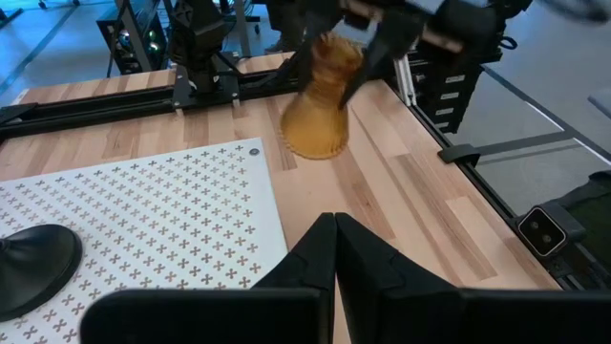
Which of the two, the spot at (x=520, y=53) or the spot at (x=356, y=289), is further from the camera?
The spot at (x=520, y=53)

please estimate depth for the spot at (x=343, y=287)
No need to be exact. Write numbers in words.
Nine centimetres

the depth at the spot at (x=145, y=280)? No need to be exact. Write numbers in words.
Twenty-one centimetres

Distance between the spot at (x=143, y=215) and the spot at (x=520, y=53) please
No need to be exact. Write numbers in words.
Four hundred centimetres

How do the spot at (x=450, y=330) and the spot at (x=554, y=265) compare, which is closer to the camera?
The spot at (x=450, y=330)

